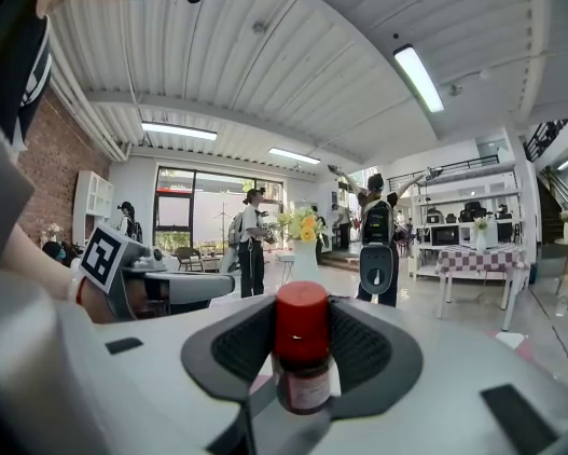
What distance is the red cap at 303,308 from the camera at?
roughly 0.09 metres
Estimate the true distance between the red cap at 303,308 and the spot at pixel 296,279.
roughly 0.44 metres
is the spot at pixel 238,128 further away than 1 metre from cam
Yes or no?
yes
What's the distance to the spot at pixel 296,279 from the camera position?
roughly 0.50 metres
Judge whether the spot at pixel 163,238 lies more than 2 metres away from the camera. Yes or no?
yes
Which one's nearer, the spot at pixel 319,138 or the spot at pixel 196,188?
the spot at pixel 319,138
how far away is the spot at pixel 338,222 from the camera in this shot
roughly 5.46 metres
Tell me if the spot at pixel 290,108 is nearer to the camera than 5 metres. Yes or no?
yes
